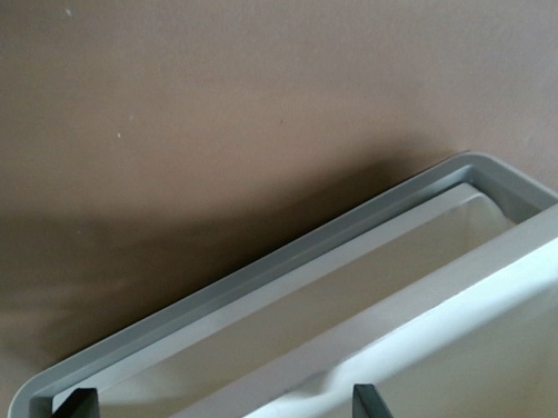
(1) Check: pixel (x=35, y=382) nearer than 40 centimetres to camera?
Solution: yes
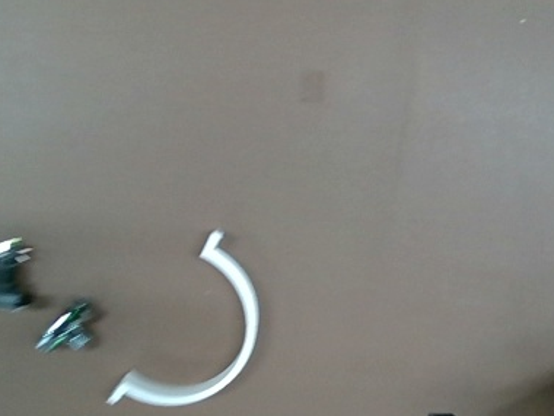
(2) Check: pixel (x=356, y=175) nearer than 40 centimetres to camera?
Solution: no
